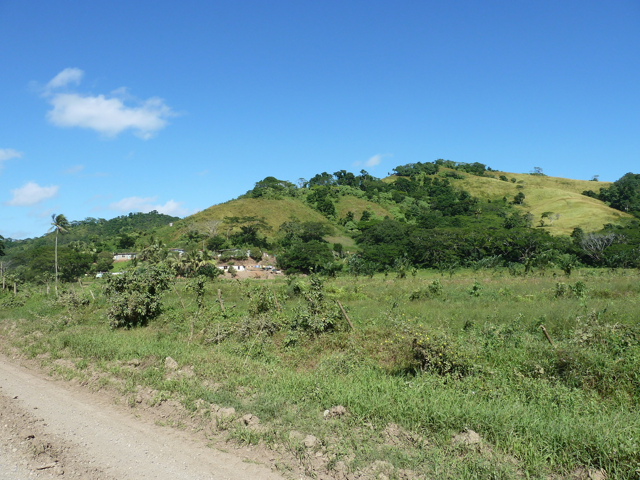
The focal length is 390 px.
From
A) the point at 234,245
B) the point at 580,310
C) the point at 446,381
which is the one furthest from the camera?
the point at 234,245

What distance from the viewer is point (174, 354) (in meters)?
8.98

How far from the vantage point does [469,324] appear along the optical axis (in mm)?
10672

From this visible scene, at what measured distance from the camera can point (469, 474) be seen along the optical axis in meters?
4.18

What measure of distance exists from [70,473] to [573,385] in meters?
7.33

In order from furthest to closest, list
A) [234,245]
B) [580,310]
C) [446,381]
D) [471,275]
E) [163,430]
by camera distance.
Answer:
[234,245]
[471,275]
[580,310]
[446,381]
[163,430]

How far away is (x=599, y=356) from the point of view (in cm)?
661

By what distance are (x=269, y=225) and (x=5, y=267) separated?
39060 mm

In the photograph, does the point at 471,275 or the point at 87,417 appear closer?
the point at 87,417

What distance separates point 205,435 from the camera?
551 centimetres

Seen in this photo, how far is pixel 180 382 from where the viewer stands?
286 inches

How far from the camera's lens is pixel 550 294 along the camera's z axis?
1791 cm

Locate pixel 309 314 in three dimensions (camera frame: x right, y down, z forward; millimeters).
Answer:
(-308, 2110, 11008)

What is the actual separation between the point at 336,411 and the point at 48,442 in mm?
3984

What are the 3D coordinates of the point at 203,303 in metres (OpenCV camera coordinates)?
(-4.81, 2.61, 16.14)

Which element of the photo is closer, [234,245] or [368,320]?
[368,320]

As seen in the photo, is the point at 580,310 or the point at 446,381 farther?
the point at 580,310

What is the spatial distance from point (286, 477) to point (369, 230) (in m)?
66.5

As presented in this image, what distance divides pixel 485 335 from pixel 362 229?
66.9 metres

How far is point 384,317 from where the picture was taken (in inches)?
476

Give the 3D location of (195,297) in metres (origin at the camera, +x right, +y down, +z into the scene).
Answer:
(-6.26, 2.91, 19.64)

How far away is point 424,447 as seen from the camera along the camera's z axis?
476cm

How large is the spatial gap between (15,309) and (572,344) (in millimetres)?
22721
